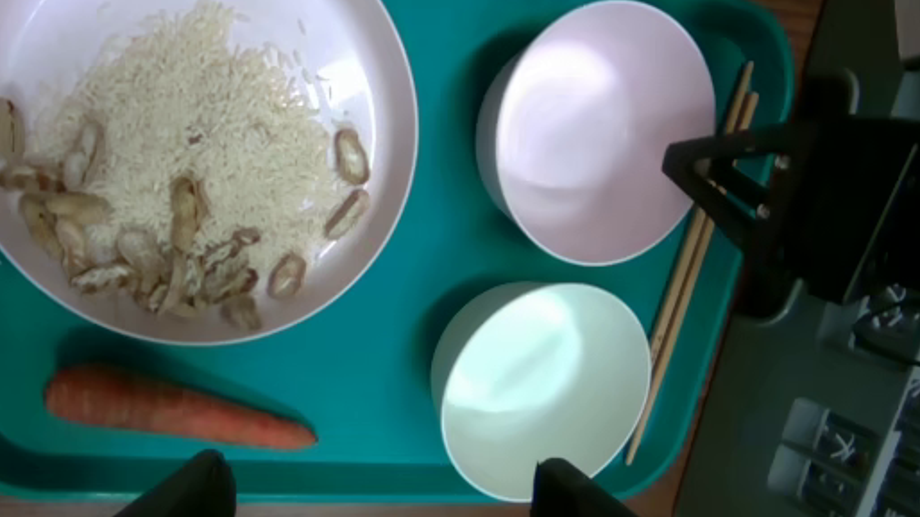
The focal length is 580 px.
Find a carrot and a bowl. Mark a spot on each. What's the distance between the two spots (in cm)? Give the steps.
Carrot: at (106, 398), depth ≈ 24.9 cm
Bowl: at (600, 95), depth ≈ 29.8 cm
Difference in the image plane ≈ 27.3 cm
Depth difference = 29.8 - 24.9 = 4.9 cm
Distance = √(difference in the image plane² + depth difference²) = √(27.3² + 4.9²) = 27.7 cm
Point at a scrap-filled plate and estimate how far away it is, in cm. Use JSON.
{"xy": [106, 34], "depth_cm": 23.3}
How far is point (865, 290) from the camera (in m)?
0.222
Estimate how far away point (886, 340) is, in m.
0.303
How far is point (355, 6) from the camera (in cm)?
24.9
